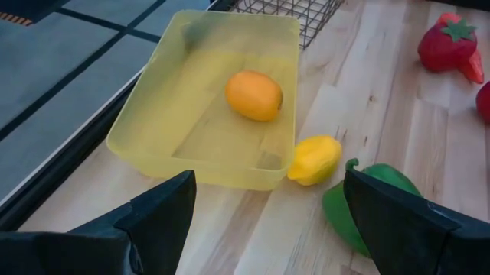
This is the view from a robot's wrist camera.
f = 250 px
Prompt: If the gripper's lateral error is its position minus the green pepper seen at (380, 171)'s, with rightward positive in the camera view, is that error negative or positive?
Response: Negative.

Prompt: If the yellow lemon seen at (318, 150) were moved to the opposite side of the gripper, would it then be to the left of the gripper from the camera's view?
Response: Yes.

